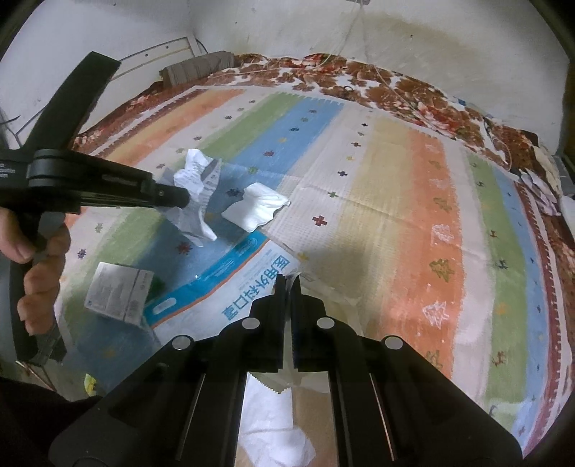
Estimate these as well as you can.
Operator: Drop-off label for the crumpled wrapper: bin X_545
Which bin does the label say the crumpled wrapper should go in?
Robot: The label says it should go in bin X_545.
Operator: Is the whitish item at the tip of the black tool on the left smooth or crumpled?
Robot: It is crumpled.
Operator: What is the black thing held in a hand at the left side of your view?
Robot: A black handheld tool or gripper
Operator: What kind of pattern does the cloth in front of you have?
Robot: Multicoloured stripes with small flowers
Operator: How much further from the camera does the surface at column 151, row 100 appear to be than the surface at column 183, row 346?
Robot: Approx. 62.3cm
